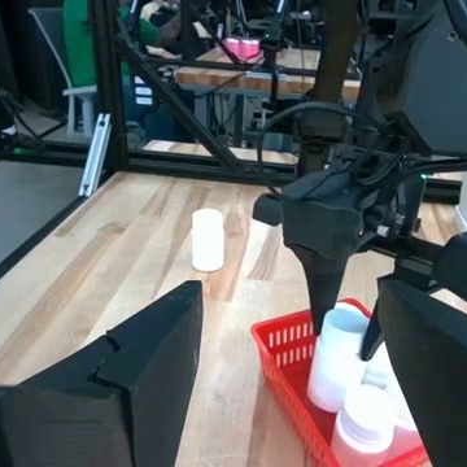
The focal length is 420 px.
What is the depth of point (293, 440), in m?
0.34
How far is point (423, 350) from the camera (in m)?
0.09
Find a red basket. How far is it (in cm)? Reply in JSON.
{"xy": [284, 337], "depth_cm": 38.7}
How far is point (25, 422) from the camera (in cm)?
3.6
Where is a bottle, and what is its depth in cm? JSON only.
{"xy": [362, 433], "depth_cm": 27.7}
